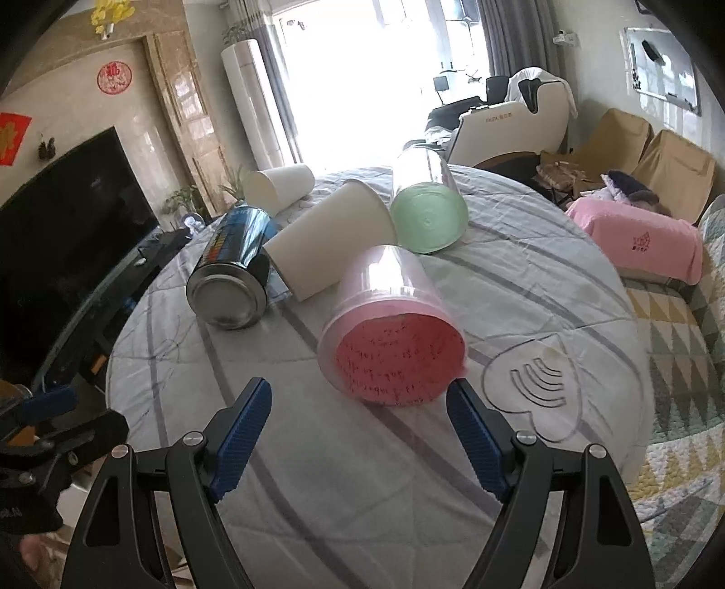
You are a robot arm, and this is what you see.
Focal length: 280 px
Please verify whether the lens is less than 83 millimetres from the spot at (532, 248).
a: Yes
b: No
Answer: b
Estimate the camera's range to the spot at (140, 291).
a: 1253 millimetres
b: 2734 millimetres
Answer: a
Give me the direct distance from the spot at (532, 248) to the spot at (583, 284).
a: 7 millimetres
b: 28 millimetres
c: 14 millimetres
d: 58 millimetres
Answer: d
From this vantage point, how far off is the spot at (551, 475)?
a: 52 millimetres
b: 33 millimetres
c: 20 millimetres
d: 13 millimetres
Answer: a
